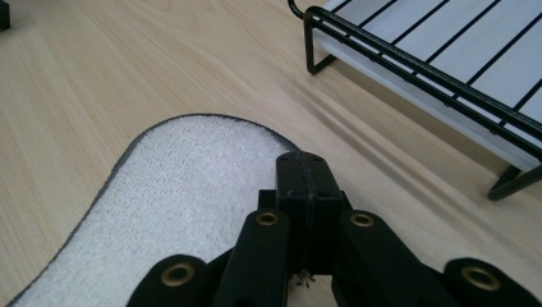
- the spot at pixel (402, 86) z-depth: 11.6 cm
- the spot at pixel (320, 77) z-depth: 15.9 cm
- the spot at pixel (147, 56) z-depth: 18.5 cm
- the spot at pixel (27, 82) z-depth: 18.9 cm
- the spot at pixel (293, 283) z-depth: 9.6 cm
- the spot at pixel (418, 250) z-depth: 11.1 cm
